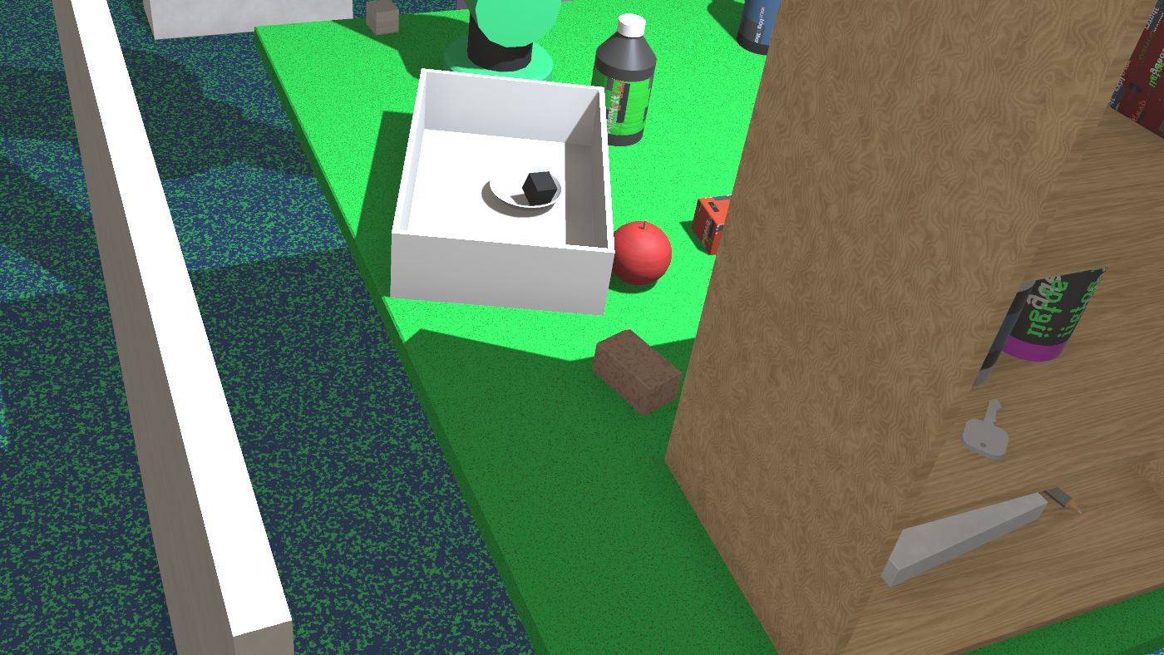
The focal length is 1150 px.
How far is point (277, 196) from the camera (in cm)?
274.5
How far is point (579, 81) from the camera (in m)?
1.420
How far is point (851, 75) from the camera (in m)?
0.637
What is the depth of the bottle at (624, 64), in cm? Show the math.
True size ≈ 14.7 cm
Edges: (611, 144), (633, 14)
Size in the image = √((633 - 611)² + (144 - 14)²) = 132 px
Depth = focal length × true size / size in the image = 1150 × 14.7 / 132 = 128.1 cm
